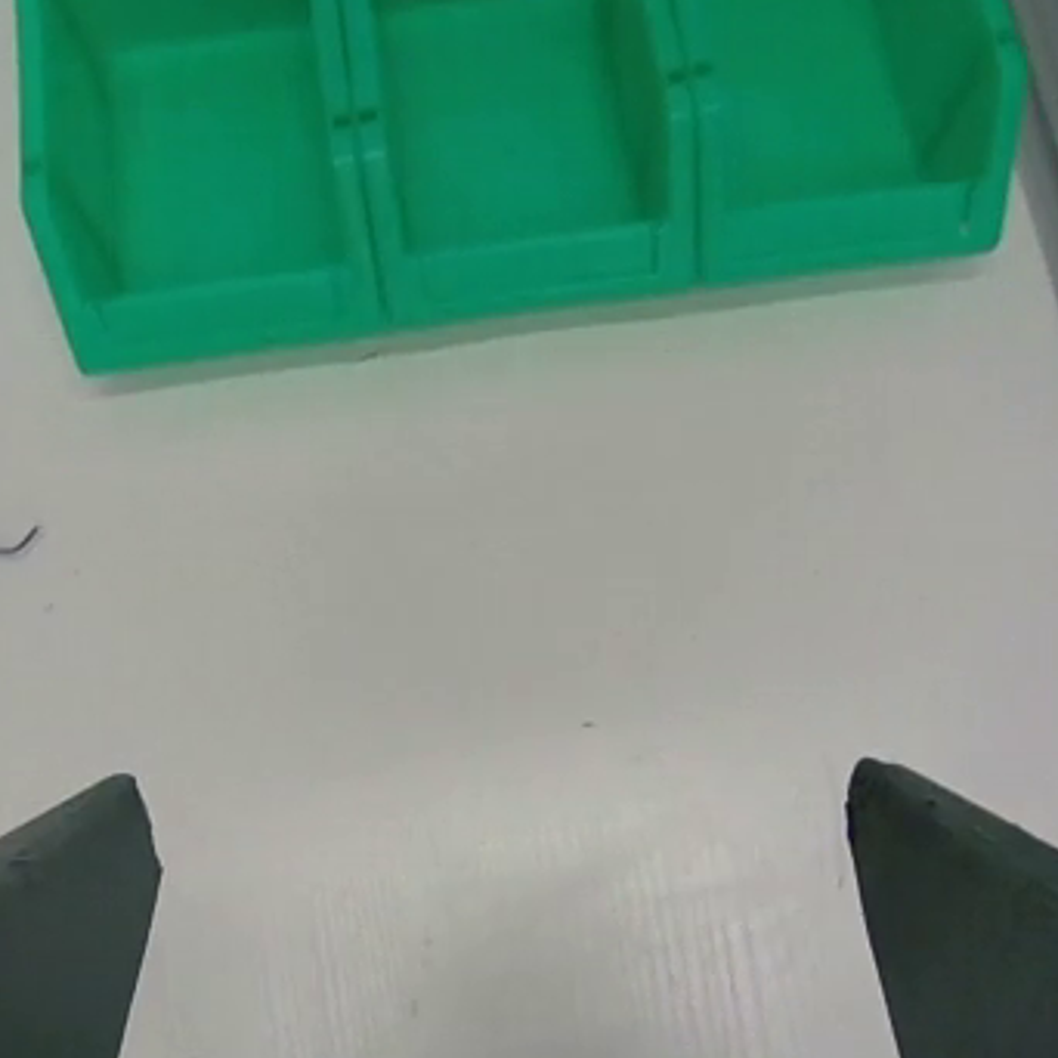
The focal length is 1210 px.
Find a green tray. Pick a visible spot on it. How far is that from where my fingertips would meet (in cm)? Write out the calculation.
Where the fingertips would meet: pixel (500, 787), depth ≈ 14.9 cm
Green tray: pixel (508, 100), depth ≈ 50.9 cm
Forward = object depth − fingertip depth = 50.9 − 14.9 = 36.0 cm
Right of the fingertips ≈ 0.0 cm
Down from the fingertips ≈ -24.8 cm
Distance = √(forward² + right² + down²) = √(36.0² + 0.0² + (-24.8)²) = 43.7 cm
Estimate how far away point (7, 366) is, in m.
0.485
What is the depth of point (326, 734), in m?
0.449
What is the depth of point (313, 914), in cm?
43.4
